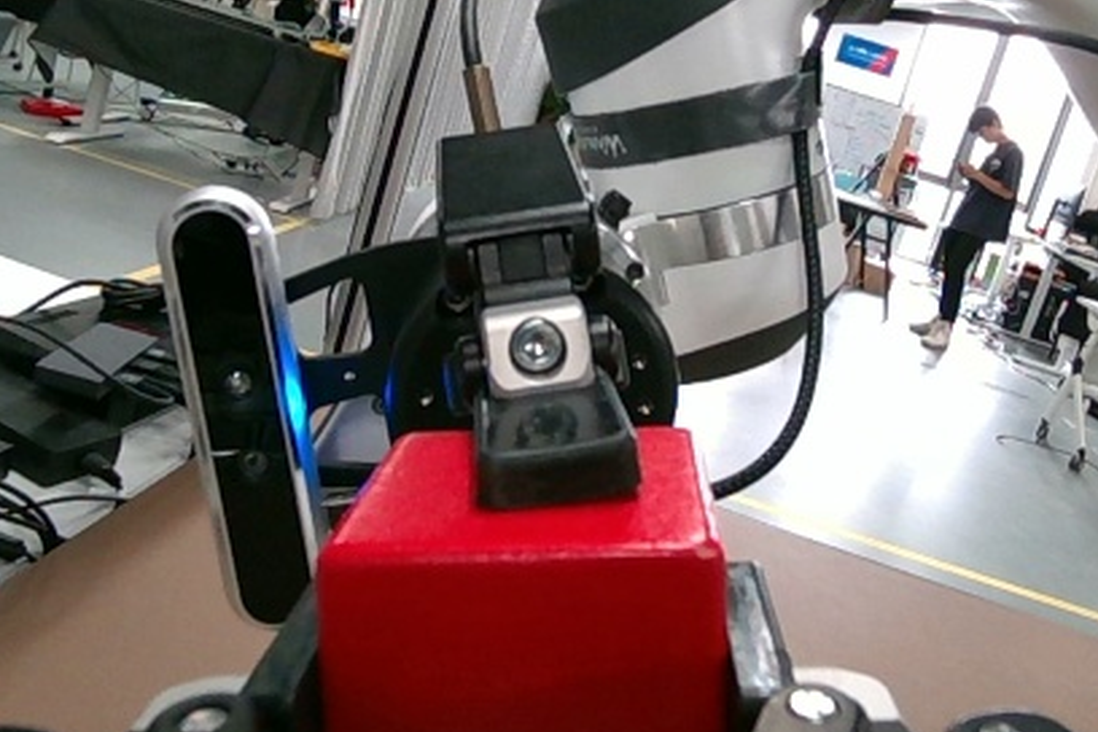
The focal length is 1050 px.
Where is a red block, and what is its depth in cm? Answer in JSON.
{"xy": [523, 663], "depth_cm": 12.5}
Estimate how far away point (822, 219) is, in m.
0.402
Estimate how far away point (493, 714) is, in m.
0.126
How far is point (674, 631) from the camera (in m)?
0.125
